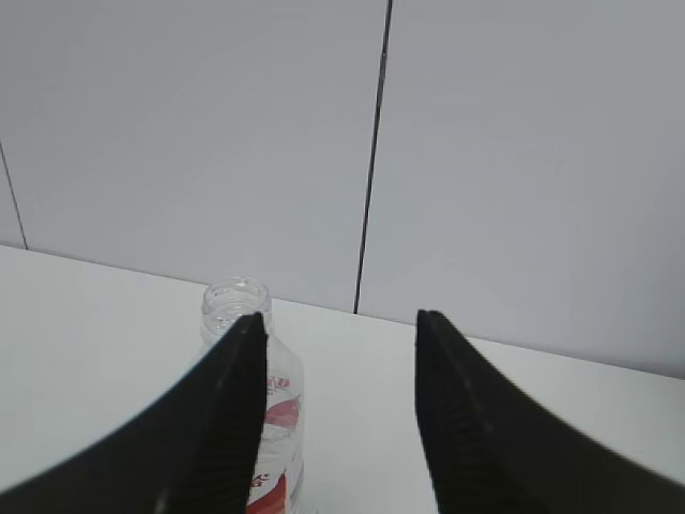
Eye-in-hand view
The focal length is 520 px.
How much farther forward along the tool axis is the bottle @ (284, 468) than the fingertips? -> Still 81 mm.
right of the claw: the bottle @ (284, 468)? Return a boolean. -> False
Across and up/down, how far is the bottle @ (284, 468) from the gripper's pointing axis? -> It's 25 mm to the left and 126 mm down.
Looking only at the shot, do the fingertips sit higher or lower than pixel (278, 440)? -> In the shot, the fingertips appear higher than pixel (278, 440).
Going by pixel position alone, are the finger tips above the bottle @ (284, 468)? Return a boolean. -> True.
